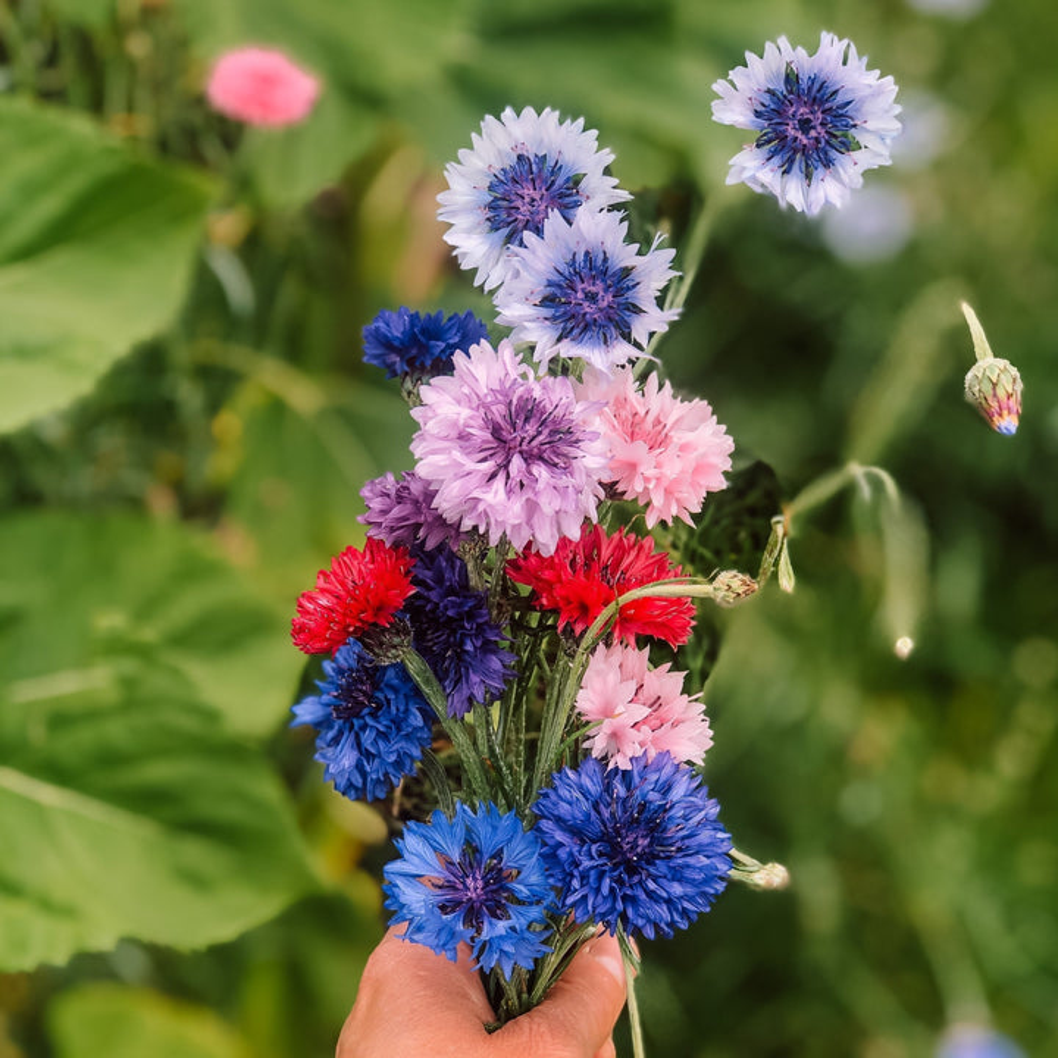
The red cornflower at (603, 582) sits 41.9 centimeters from the camera.
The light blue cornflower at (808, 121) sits 40.2 centimeters from the camera.
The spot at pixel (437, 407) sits 38.9 centimeters from the camera.
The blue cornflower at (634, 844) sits 39.0 centimeters from the camera.
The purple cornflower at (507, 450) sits 38.4 centimeters from the camera.
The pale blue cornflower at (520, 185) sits 41.8 centimeters from the camera.
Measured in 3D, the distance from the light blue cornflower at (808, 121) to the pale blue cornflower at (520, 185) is 7.1 centimeters.
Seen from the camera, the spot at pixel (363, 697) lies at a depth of 42.5 centimeters.
